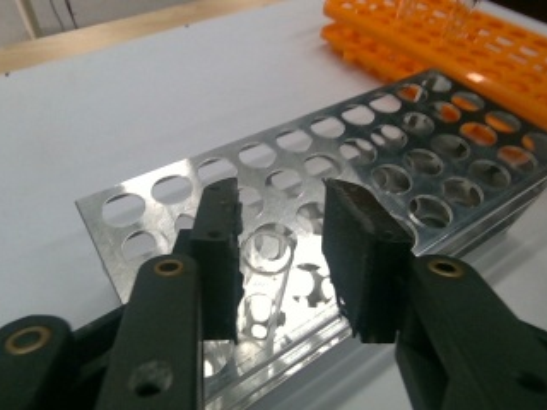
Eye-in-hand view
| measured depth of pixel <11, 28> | 69.9 in |
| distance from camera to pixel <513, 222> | 10.0 in |
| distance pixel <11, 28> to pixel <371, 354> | 91.2 in |
